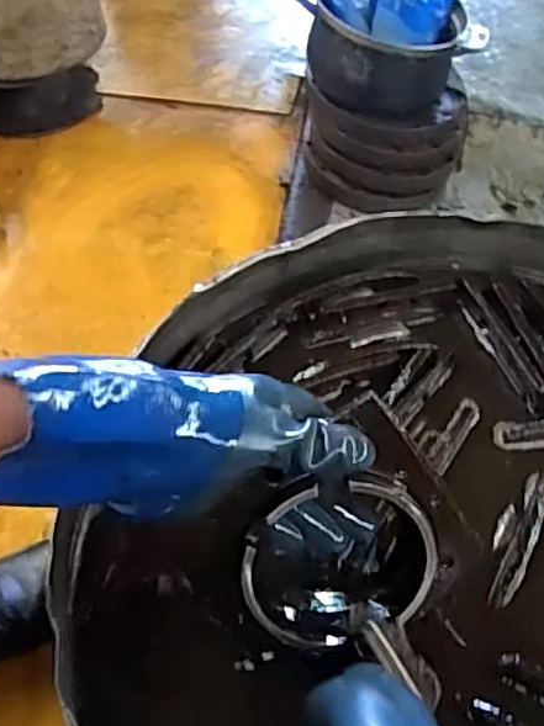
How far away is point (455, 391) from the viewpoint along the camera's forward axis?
58.4 cm

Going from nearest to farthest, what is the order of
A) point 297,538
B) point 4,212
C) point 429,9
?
point 297,538
point 429,9
point 4,212

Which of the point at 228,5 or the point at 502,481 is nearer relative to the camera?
the point at 502,481

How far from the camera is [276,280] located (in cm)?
64.0

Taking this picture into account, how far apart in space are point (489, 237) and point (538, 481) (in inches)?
9.24

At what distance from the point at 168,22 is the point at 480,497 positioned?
56.61 inches

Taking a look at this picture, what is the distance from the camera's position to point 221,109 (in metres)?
1.440

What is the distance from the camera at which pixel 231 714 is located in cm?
64.5

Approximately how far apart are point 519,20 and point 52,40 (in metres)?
1.065

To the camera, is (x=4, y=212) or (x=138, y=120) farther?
(x=138, y=120)

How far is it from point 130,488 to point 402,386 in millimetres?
270

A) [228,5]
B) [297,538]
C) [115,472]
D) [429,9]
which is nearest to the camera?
[115,472]

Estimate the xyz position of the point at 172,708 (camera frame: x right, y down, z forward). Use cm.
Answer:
(-9.0, 31.3, 64.8)

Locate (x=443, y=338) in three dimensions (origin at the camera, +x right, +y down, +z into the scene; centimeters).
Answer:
(15.1, -2.1, 62.1)

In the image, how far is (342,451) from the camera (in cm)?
39.1

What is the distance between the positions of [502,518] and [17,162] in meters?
1.145

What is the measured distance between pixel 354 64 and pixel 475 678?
2.863 ft

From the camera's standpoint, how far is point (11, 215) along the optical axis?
4.238ft

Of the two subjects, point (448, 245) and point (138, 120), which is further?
point (138, 120)

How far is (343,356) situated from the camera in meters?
0.608

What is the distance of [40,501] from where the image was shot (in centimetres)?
37.6

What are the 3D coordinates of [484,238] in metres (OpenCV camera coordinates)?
(0.193, -0.113, 0.643)

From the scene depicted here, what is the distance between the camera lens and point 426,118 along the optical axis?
115.3 centimetres
